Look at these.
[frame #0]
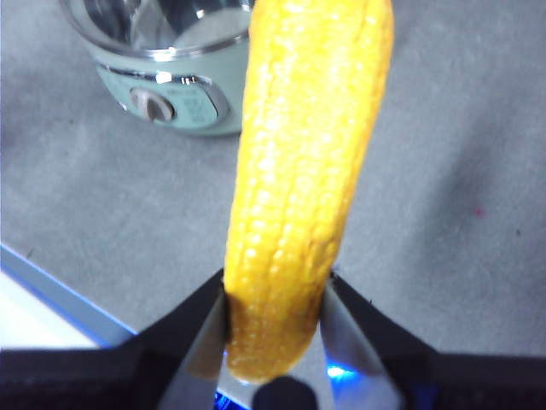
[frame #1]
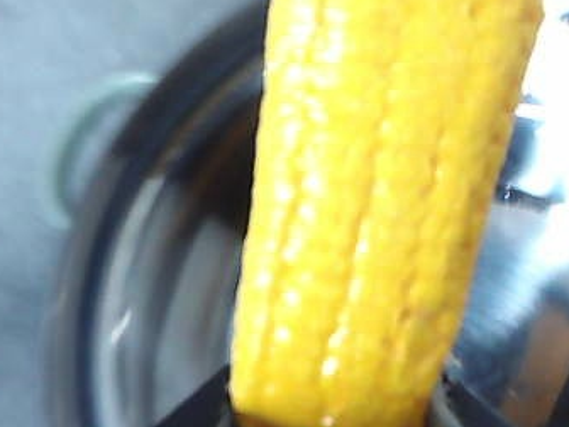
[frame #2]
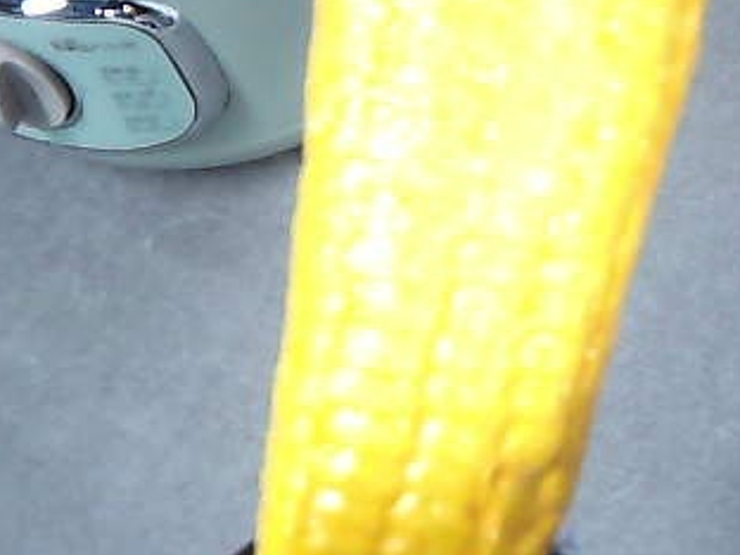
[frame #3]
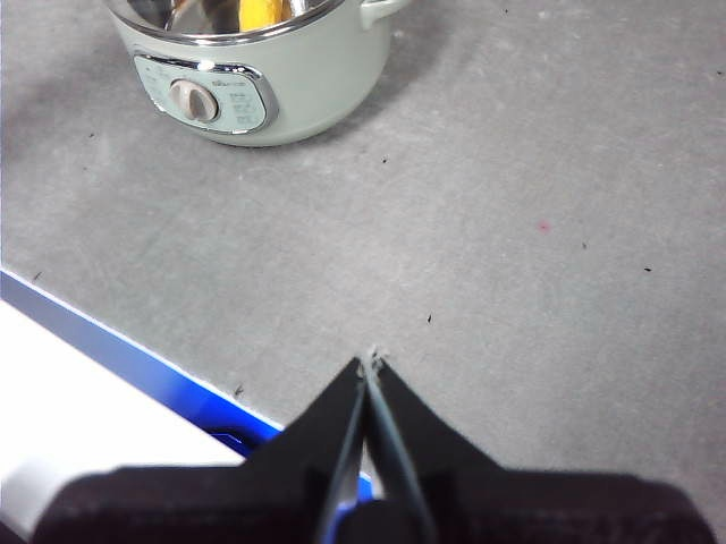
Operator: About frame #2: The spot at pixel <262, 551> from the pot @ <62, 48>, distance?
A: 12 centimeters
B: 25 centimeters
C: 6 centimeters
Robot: B
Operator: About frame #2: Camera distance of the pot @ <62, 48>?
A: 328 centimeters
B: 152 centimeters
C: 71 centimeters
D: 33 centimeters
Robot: D
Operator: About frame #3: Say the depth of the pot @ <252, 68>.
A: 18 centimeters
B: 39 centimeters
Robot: B
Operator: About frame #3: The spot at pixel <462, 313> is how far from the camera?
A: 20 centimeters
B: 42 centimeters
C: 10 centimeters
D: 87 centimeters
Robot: B
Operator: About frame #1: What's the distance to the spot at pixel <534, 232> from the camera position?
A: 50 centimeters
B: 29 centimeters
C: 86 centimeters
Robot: B
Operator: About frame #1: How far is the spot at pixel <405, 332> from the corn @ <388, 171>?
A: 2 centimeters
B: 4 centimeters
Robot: A
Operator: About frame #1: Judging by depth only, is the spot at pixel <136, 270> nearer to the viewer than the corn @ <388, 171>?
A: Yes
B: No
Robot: B
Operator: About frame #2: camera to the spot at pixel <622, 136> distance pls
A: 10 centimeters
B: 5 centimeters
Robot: A
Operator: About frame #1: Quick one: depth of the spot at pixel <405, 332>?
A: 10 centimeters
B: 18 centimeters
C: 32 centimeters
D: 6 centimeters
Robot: A
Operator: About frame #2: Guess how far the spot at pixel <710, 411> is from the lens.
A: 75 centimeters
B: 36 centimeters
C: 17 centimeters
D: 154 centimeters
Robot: B
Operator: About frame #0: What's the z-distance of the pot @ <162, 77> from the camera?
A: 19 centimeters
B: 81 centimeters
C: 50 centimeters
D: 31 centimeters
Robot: D
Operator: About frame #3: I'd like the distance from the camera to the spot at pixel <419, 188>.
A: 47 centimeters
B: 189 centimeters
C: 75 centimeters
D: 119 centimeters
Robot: A
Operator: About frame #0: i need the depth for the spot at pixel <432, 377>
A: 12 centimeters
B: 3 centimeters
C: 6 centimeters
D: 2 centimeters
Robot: C
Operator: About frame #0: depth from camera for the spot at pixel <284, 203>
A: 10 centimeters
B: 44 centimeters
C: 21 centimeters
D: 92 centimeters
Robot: A
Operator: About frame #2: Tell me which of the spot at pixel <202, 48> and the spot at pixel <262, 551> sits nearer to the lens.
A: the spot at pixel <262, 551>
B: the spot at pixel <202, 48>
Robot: A
